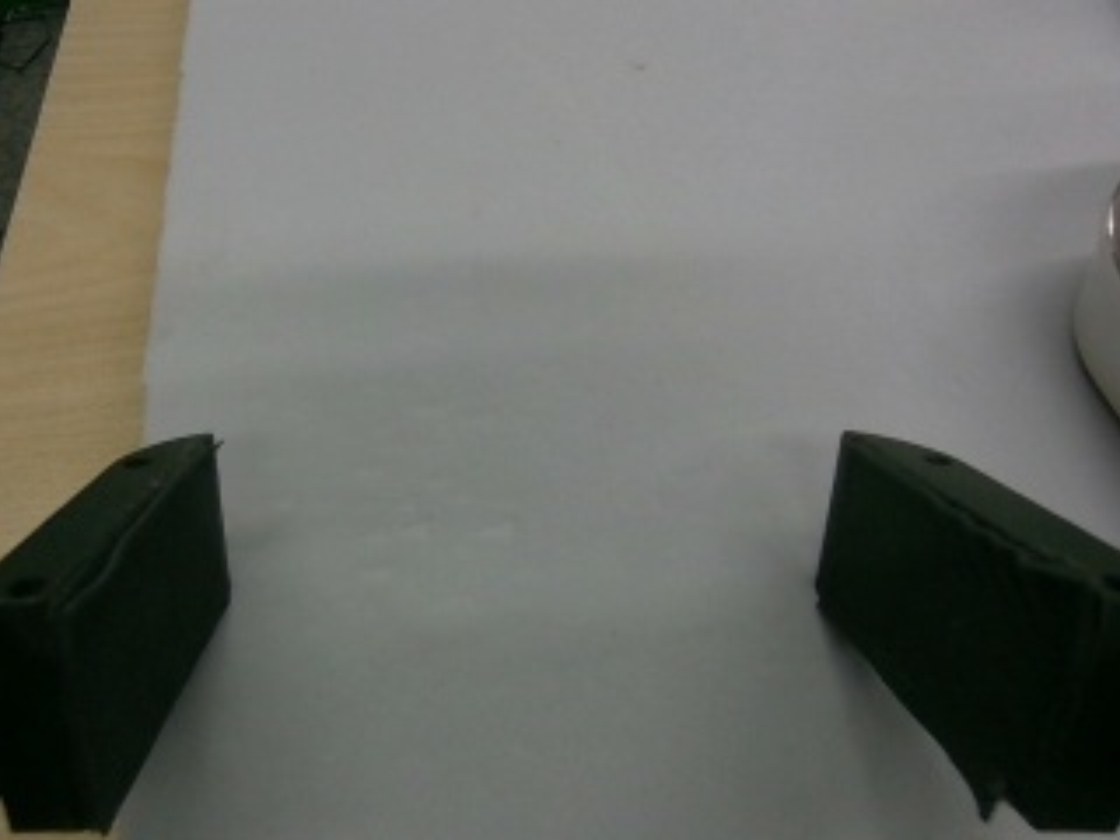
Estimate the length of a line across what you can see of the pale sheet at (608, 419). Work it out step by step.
Physical size ≈ 14.5 cm
Edge pixels: (148, 419), (1107, 419)
Apparent size = 1107 − 148 = 959 px
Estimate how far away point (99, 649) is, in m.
0.064
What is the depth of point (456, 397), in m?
0.108
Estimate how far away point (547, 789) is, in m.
0.081
